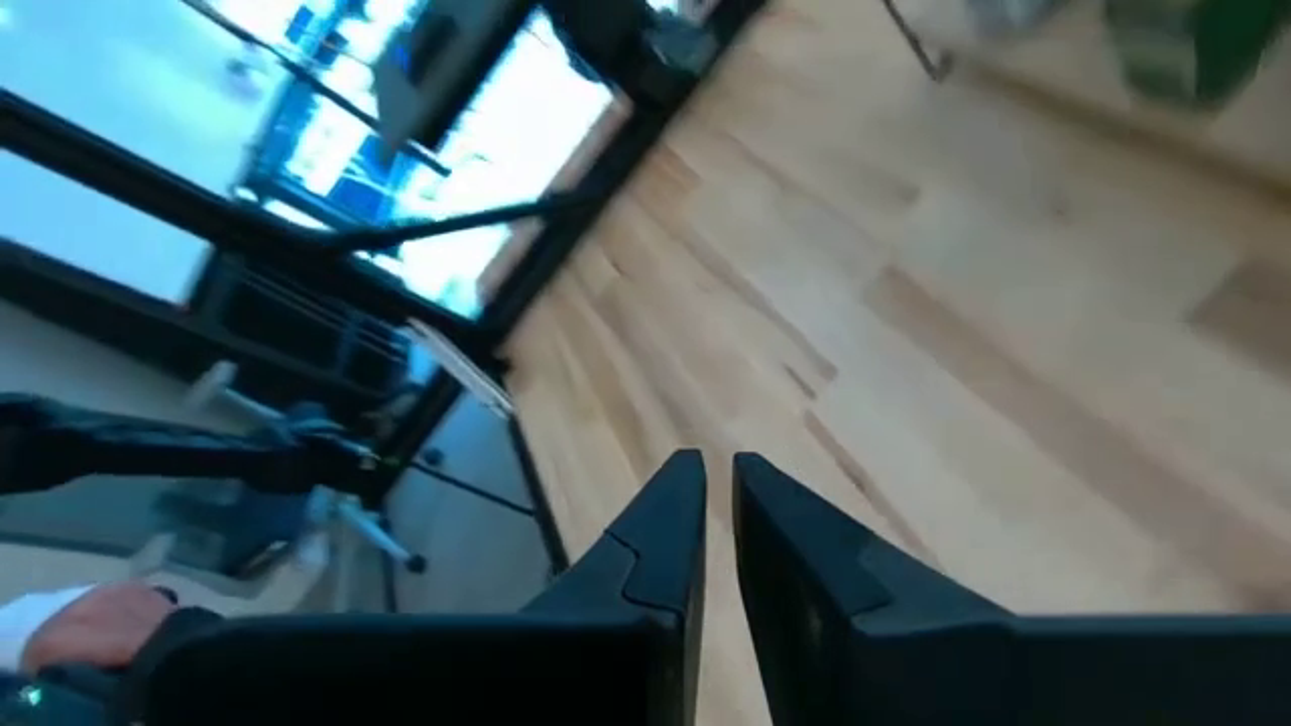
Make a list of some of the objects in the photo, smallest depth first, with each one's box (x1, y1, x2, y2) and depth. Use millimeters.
1. wooden shelf: [898, 0, 1291, 190]; 361 mm
2. black monitor: [373, 0, 539, 157]; 964 mm
3. office chair: [171, 361, 428, 613]; 2066 mm

